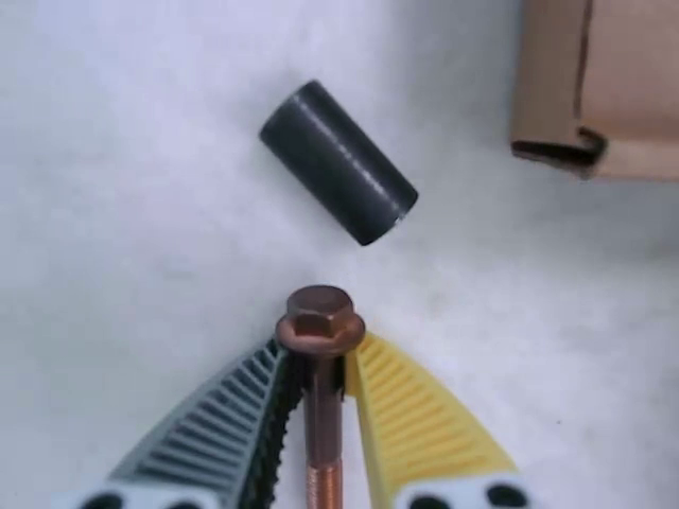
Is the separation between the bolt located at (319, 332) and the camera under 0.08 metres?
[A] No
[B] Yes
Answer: A
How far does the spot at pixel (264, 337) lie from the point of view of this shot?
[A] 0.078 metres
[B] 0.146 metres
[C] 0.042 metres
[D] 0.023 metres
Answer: B
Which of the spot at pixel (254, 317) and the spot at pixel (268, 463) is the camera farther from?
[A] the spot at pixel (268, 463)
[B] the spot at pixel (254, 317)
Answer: B
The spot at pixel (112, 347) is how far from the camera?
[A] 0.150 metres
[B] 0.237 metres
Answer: A
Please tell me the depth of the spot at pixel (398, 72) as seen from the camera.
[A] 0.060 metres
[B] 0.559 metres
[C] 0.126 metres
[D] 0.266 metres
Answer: C
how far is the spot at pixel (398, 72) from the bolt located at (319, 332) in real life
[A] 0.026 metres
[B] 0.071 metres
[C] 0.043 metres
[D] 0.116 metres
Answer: B
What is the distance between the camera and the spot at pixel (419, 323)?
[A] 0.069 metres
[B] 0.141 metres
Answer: B
